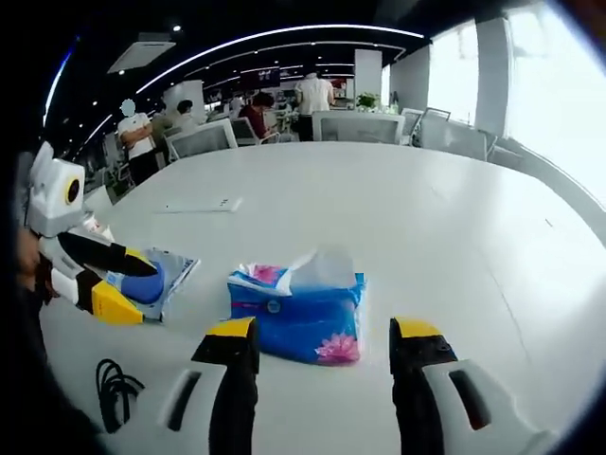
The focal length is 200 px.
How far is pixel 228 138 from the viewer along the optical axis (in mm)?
935

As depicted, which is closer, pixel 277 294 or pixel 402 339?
pixel 402 339

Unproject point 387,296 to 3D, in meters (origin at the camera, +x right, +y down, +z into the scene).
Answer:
(0.085, 0.080, 0.223)

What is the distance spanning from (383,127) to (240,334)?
3.185 feet

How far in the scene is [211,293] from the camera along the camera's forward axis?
22.8 centimetres

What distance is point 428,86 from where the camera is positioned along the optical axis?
2432mm

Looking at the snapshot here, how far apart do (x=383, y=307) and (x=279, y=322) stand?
119mm

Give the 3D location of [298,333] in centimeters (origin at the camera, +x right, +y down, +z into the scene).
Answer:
(-1.7, 9.4, 16.4)

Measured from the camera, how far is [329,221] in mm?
351

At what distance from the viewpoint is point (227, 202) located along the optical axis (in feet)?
1.393

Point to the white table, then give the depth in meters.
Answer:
(426, 218), 0.352 meters

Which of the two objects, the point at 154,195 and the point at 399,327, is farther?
the point at 154,195

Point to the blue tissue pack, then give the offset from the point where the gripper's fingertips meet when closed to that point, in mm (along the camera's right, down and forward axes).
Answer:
(298, 313), offset (-29, 19, 41)

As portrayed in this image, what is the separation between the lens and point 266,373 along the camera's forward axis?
6.00 inches

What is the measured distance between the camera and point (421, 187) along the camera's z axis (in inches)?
18.51

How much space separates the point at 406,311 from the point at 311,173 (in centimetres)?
43.6

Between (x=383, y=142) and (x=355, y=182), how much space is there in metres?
0.537

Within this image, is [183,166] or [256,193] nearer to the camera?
[256,193]

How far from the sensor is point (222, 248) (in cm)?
30.0
